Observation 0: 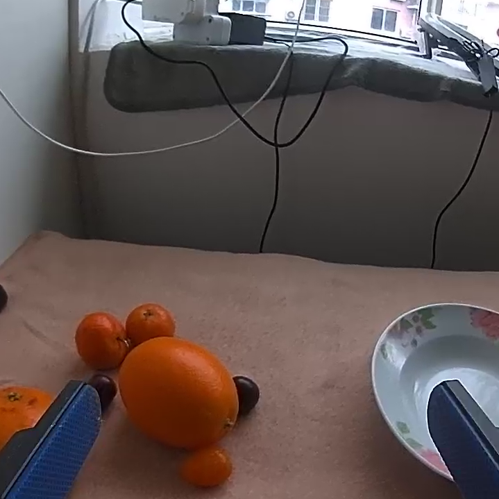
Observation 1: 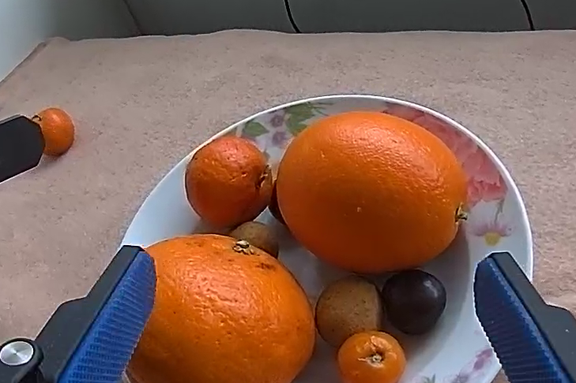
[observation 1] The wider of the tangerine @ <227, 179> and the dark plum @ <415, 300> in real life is the tangerine.
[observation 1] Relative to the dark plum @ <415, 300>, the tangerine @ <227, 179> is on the left in the image.
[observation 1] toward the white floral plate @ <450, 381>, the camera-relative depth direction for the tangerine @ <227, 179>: closer
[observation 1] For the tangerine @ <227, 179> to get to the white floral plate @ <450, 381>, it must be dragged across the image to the right.
